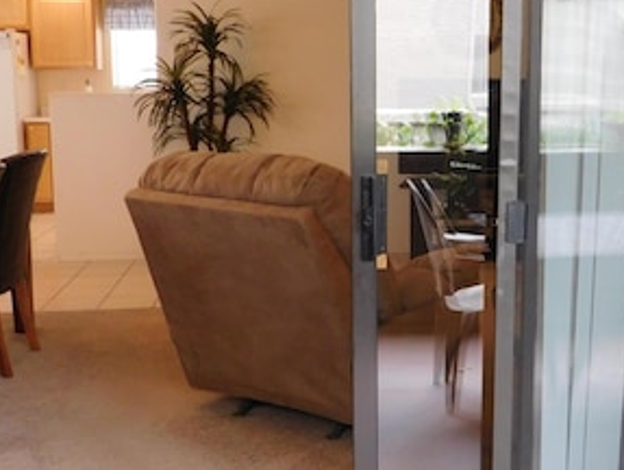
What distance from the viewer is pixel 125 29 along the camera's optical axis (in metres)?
8.88

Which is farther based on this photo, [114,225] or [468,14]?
[114,225]

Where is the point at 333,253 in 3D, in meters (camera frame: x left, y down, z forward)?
(-0.08, 0.06, 2.91)

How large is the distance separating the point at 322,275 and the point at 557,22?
50.6 inches

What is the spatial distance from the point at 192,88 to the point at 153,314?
5.46 feet

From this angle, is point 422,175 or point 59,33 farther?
point 59,33

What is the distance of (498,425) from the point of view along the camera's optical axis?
203 cm

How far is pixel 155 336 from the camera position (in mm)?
4688

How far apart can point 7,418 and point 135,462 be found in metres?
0.73

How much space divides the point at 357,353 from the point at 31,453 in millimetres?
1819

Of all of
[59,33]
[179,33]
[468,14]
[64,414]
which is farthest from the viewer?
[59,33]

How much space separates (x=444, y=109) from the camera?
200 centimetres

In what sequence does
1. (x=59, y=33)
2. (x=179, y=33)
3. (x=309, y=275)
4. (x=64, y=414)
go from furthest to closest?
(x=59, y=33)
(x=179, y=33)
(x=64, y=414)
(x=309, y=275)

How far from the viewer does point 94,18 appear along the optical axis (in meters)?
8.73

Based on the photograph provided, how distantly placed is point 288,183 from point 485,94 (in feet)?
3.61

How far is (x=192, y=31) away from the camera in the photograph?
5944 millimetres

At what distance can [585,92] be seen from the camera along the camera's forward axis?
1.93 meters

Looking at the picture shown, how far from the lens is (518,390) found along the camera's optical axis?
203 centimetres

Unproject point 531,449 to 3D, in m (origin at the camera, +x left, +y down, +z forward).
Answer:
(-0.52, 0.51, 2.08)

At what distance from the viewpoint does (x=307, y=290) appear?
9.81 ft

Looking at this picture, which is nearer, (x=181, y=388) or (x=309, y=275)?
(x=309, y=275)

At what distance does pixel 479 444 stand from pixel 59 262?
15.8ft

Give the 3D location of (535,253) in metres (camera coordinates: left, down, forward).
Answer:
(-0.51, 0.04, 1.97)
